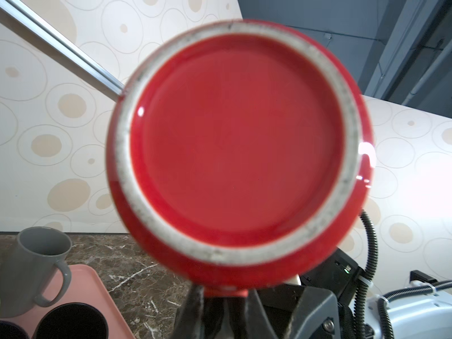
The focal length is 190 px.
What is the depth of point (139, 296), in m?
0.52
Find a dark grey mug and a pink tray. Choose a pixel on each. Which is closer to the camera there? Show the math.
Dark grey mug: pixel (42, 246), depth ≈ 36.2 cm
Pink tray: pixel (87, 291), depth ≈ 43.6 cm
Comparison: 36.2 < 43.6
Closer to the camera: dark grey mug
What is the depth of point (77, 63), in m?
0.41
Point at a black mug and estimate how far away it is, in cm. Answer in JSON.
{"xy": [74, 320], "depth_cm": 29.0}
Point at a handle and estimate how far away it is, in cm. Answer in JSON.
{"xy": [40, 300], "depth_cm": 33.3}
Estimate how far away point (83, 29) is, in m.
0.42
